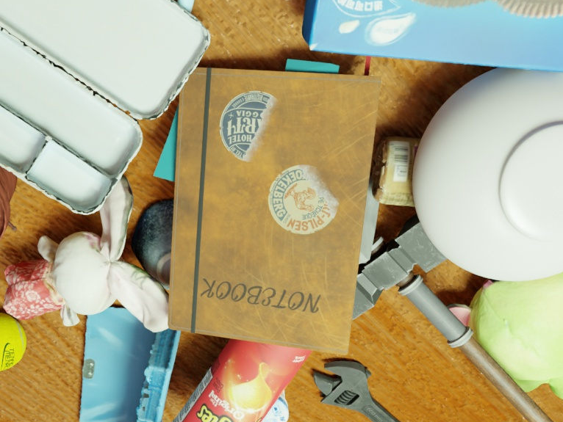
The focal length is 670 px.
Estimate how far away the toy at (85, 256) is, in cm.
67.2
